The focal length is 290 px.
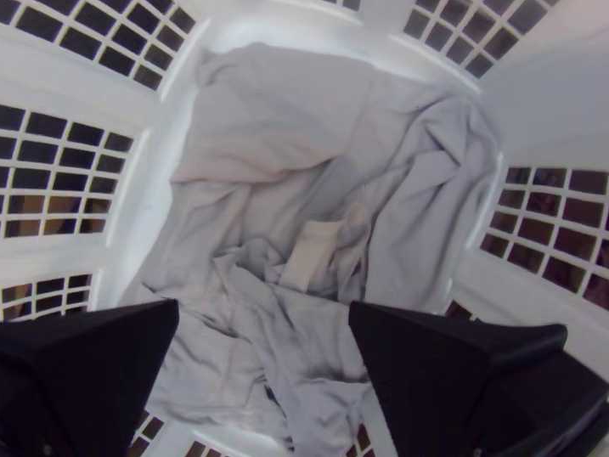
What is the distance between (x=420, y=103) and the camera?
0.219 meters

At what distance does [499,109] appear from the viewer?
19.9 cm

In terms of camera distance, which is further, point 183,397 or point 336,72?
point 183,397

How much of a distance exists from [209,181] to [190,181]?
2.0 centimetres

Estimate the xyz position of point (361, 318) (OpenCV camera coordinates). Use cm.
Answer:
(2.2, 3.3, 10.4)

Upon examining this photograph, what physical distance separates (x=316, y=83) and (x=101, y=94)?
0.174 m

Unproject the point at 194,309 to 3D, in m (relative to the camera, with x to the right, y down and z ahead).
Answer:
(-0.104, 0.078, 0.259)

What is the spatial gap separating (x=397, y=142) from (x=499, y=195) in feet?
0.342

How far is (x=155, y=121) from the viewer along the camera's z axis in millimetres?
235

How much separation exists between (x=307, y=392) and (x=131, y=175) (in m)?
0.264

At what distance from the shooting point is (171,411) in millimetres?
262

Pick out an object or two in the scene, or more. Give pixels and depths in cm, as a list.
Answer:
- white basket [19, 268]: 15.2 cm

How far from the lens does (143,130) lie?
9.01 inches

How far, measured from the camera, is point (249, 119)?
0.230 meters

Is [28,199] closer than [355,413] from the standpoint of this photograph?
Yes

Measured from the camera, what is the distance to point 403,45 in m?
0.205

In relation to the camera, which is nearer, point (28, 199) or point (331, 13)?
point (28, 199)

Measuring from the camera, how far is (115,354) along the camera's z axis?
0.058m
